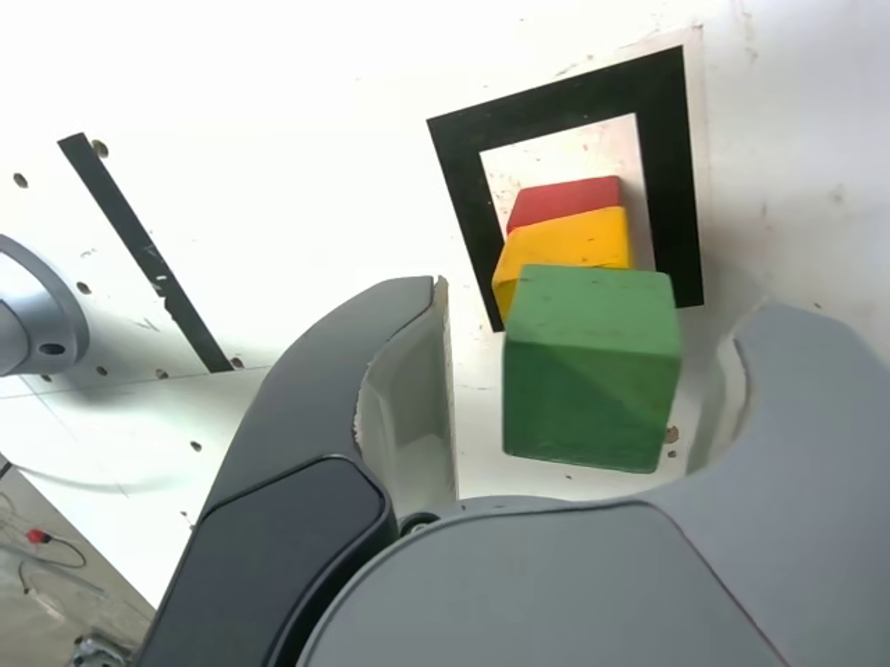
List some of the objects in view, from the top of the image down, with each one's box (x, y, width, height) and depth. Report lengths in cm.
1. red cube: [506, 176, 114, 59], 20.9 cm
2. yellow cube: [492, 207, 139, 114], 17.1 cm

